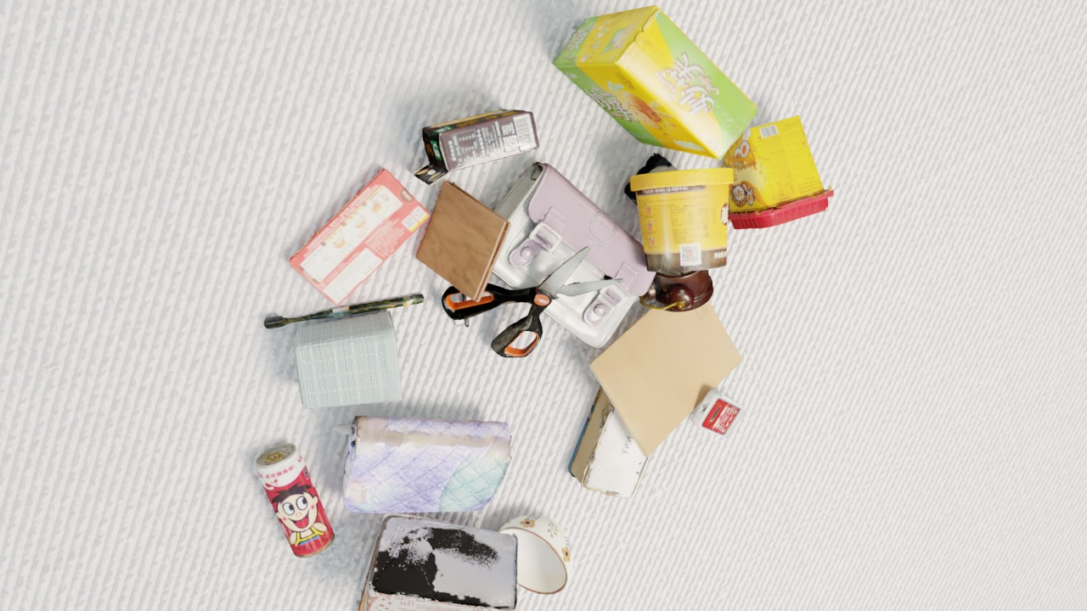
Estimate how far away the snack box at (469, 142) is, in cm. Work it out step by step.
Endpoints: (415, 173), (538, 144)
True size ≈ 13.9 cm
Size in the image = √((538 - 415)² + (173 - 144)²) = 126 px
Focal length ≈ 780 px
Distance from the camera = focal length · true size / size in the image = 780 · 13.9 / 126 = 86.0 cm
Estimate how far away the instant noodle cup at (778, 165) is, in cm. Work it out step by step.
Endpoints: (729, 217), (831, 189)
True size ≈ 13.5 cm
Size in the image = √((831 - 729)² + (217 - 189)²) = 106 px
Distance from the camera = focal length · true size / size in the image = 780 · 13.5 / 106 = 99.3 cm
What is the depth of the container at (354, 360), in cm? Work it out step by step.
Endpoints: (296, 369), (398, 356)
True size ≈ 11.7 cm
Size in the image = √((398 - 296)² + (369 - 356)²) = 103 px
Distance from the camera = focal length · true size / size in the image = 780 · 11.7 / 103 = 88.6 cm
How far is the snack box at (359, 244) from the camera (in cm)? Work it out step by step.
Endpoints: (311, 283), (407, 190)
True size ≈ 15.3 cm
Size in the image = √((407 - 311)² + (283 - 190)²) = 134 px
Distance from the camera = focal length · true size / size in the image = 780 · 15.3 / 134 = 89.1 cm
